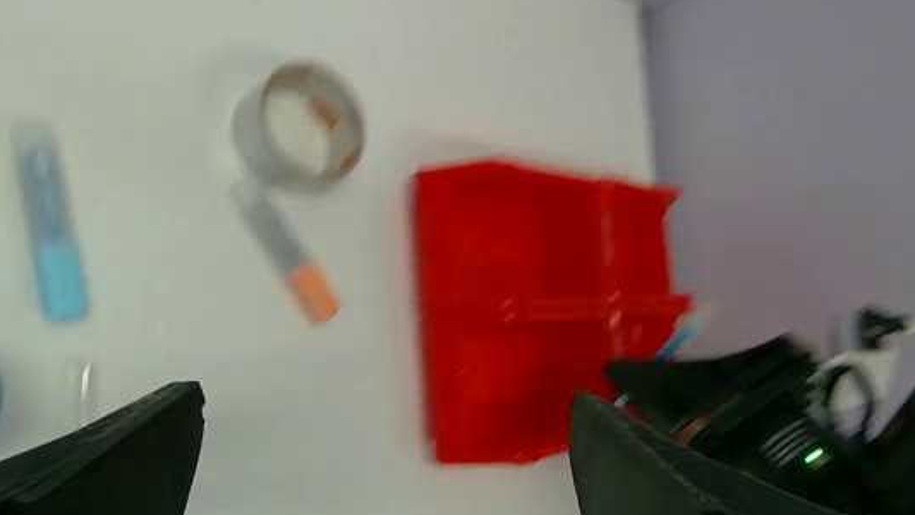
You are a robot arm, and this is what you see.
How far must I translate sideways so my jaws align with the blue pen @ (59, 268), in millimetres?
196 millimetres to the left
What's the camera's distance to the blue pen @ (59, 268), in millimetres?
384 millimetres
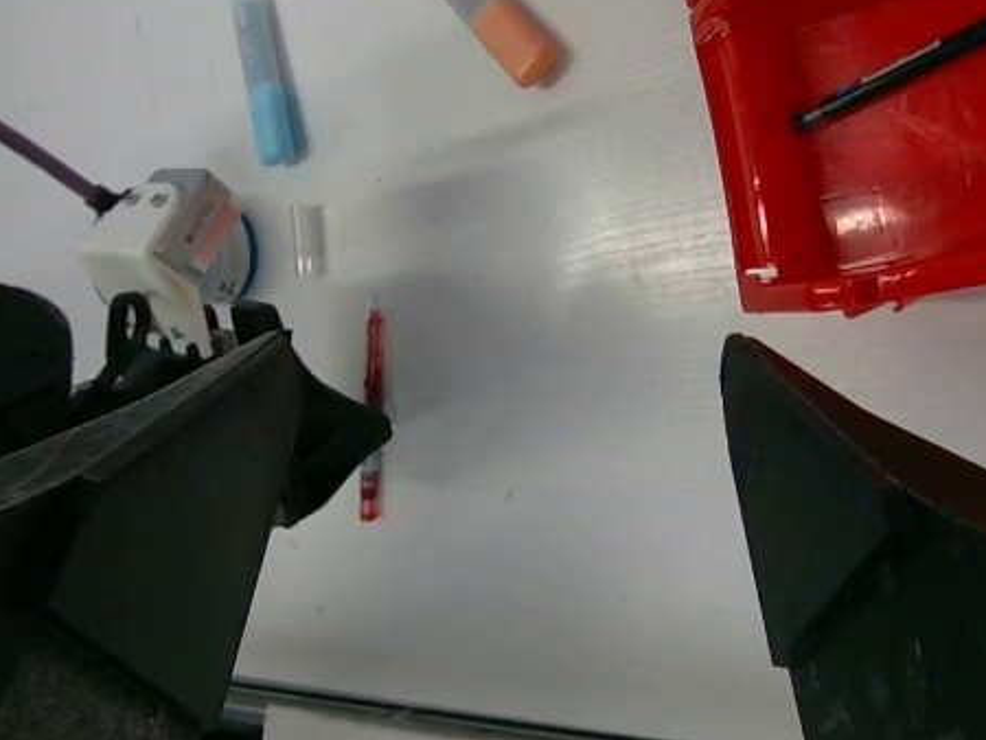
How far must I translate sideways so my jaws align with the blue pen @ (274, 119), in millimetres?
147 millimetres to the left
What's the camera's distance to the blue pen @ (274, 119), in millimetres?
488 millimetres
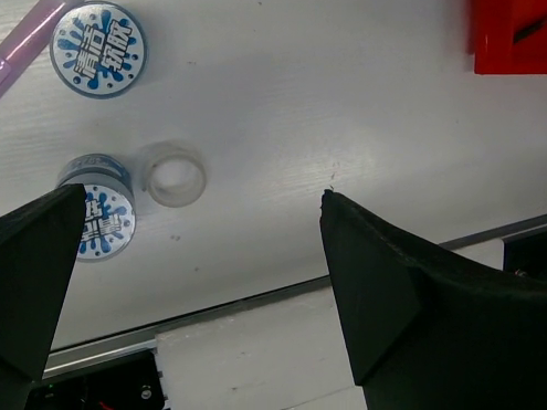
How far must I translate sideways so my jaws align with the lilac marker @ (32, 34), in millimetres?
137 millimetres to the left
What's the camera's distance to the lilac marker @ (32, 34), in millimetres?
329 millimetres
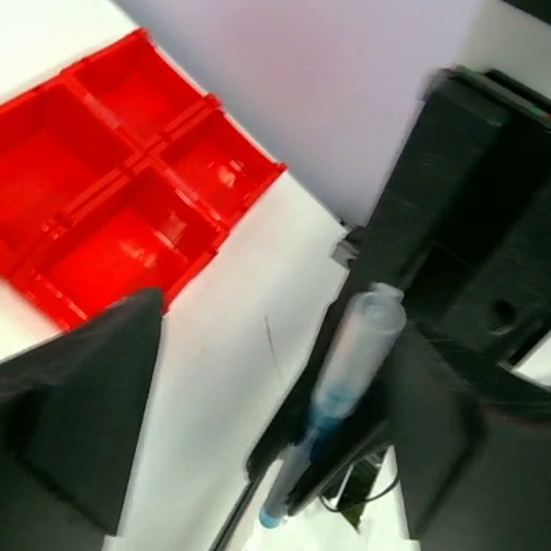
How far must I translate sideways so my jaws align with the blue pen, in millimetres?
26 millimetres to the right
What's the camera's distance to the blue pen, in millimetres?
124 millimetres
